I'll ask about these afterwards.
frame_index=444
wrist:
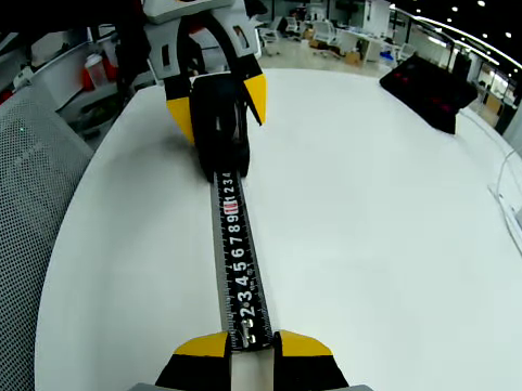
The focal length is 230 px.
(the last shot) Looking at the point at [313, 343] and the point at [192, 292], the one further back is the point at [192, 292].
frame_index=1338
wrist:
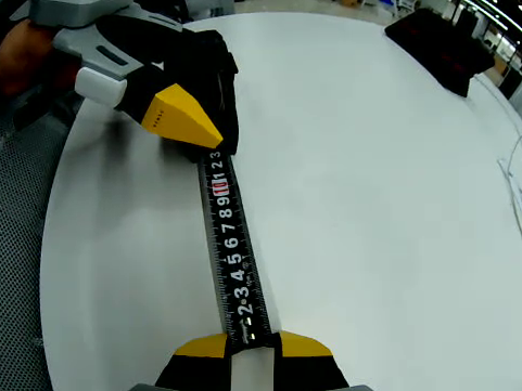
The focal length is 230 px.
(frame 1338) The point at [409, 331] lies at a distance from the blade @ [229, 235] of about 0.144 metres.
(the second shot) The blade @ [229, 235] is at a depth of 0.124 metres.
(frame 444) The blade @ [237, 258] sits 0.143 metres from the camera.
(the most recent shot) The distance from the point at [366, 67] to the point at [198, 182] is 0.272 metres.
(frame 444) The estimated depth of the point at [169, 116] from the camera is 0.311 metres.
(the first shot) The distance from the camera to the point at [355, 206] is 0.192 metres.
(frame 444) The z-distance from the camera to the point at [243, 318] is 0.115 metres.
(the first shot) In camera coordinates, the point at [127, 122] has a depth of 0.313 metres.
